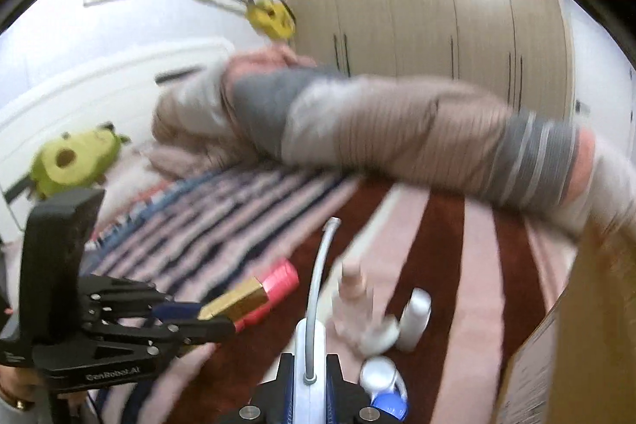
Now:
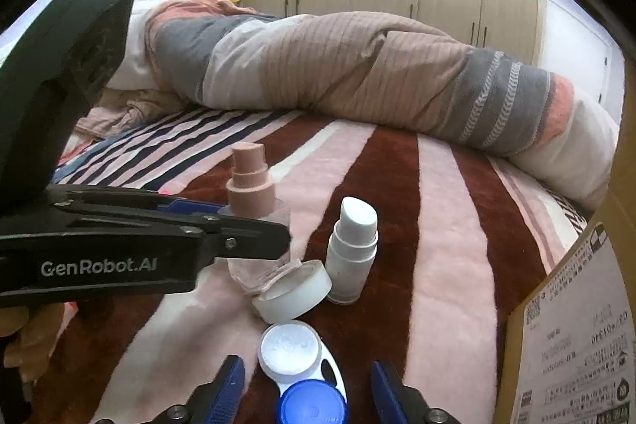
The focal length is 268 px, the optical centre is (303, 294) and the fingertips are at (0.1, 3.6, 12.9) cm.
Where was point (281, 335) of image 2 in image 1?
[373, 366]
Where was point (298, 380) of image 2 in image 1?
[382, 393]
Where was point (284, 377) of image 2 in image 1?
[374, 391]
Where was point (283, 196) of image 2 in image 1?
[368, 269]
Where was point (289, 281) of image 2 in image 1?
[376, 333]
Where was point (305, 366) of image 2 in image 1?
[386, 385]
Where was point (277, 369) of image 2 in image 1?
[371, 386]
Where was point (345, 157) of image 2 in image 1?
[408, 229]
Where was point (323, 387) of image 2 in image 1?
[395, 397]
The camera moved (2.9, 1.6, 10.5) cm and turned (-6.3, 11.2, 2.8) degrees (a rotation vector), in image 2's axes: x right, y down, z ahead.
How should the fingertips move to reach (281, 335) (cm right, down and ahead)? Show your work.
Match in image 1: (373, 366)
Lens distortion: too large to triangulate
Depth by eye ≈ 12.8 cm
Right of the camera = (x - centre x) · depth / focal length = (281 - 303) · 12.8 / 268 = -1.1 cm
Down from the camera = (y - centre y) · depth / focal length = (335 - 294) · 12.8 / 268 = 2.0 cm
From the fingertips = (right, down, depth) - fingertips = (-1.1, 2.0, 12.8) - (0.1, 3.6, 12.9) = (-1.2, -1.6, -0.1) cm
If I closed now, would that point be between the fingertips? maybe
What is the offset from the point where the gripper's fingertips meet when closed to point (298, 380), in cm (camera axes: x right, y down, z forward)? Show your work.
Match in image 1: (382, 393)
Lens distortion: too large to triangulate
Depth by eye ≈ 11.7 cm
Right of the camera = (x - centre x) · depth / focal length = (298 - 303) · 11.7 / 268 = -0.2 cm
Down from the camera = (y - centre y) · depth / focal length = (380 - 294) · 11.7 / 268 = 3.8 cm
From the fingertips = (right, down, depth) - fingertips = (-0.2, 3.8, 11.7) - (0.1, 3.6, 12.9) = (-0.3, 0.2, -1.2) cm
If I closed now, would that point be between the fingertips? yes
